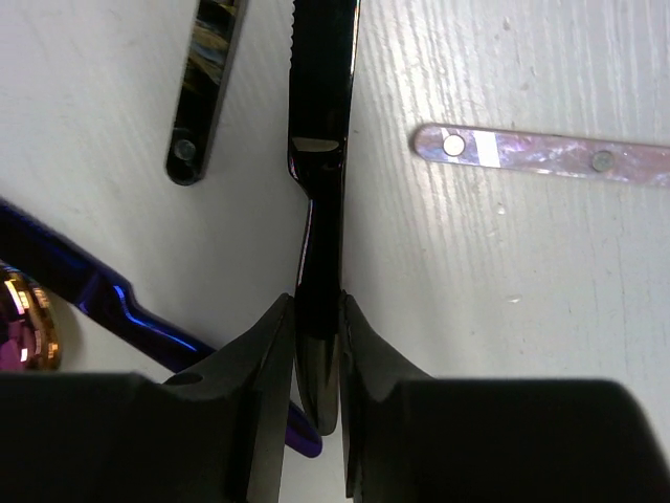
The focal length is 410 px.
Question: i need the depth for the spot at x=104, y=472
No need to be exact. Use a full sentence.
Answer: The scene depth at the spot at x=104, y=472 is 30 mm.

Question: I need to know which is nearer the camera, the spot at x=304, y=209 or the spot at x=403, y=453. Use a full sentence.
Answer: Comparing how far the spot at x=304, y=209 and the spot at x=403, y=453 are from the camera, the nearer is the spot at x=403, y=453.

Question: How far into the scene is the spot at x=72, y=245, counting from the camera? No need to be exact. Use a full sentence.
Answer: The camera sees the spot at x=72, y=245 at a depth of 149 mm.

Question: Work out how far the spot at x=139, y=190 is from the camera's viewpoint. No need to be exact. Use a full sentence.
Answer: The z-distance from the camera to the spot at x=139, y=190 is 141 mm.

